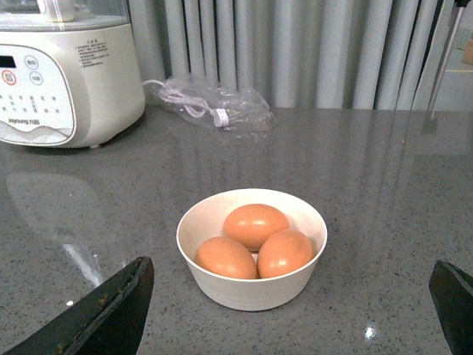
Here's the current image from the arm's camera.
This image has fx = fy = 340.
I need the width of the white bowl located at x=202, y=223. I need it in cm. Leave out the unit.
11.7
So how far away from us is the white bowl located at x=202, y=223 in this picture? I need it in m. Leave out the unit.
0.298
